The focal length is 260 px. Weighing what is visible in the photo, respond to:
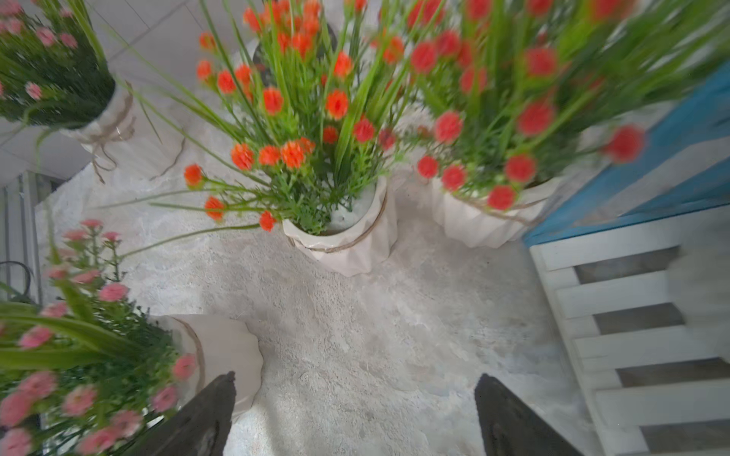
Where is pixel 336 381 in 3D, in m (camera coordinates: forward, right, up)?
(0.224, -0.017, -0.117)

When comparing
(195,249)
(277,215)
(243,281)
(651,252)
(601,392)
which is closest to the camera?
(277,215)

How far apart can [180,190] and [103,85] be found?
12.3cm

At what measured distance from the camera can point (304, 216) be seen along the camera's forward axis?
0.531 feet

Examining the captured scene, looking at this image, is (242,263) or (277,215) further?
(242,263)

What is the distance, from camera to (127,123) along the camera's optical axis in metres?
0.30

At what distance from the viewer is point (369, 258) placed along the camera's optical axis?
220 millimetres

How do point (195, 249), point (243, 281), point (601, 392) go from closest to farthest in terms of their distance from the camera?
point (601, 392)
point (243, 281)
point (195, 249)

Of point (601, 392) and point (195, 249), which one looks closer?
point (601, 392)

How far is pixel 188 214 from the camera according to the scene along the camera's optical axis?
324mm

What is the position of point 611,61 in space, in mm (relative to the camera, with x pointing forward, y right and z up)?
(84, 84, 54)

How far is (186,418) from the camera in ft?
0.23

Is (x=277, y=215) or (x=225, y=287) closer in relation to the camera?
(x=277, y=215)

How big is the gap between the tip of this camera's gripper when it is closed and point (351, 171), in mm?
103

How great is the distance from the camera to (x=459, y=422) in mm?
193

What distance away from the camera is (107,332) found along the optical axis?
14.4 centimetres

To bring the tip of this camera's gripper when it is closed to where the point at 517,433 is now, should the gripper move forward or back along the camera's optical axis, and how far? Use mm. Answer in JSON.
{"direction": "back", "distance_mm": 25}

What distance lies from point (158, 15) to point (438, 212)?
0.50 m

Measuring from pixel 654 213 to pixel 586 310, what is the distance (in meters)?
0.09

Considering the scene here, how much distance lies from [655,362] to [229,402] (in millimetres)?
260

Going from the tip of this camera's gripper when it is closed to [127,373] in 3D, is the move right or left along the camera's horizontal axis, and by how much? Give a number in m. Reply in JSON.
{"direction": "left", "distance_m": 0.127}

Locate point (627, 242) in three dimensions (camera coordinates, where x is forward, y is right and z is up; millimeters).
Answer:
(196, 210, -2)

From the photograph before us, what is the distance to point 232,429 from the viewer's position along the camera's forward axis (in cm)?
23.3

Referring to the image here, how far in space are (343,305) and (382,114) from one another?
17.1 cm

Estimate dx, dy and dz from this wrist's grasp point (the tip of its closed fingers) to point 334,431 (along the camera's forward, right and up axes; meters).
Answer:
(0.118, -0.018, -0.100)

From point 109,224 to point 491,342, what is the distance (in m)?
0.48

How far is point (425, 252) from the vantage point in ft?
0.78
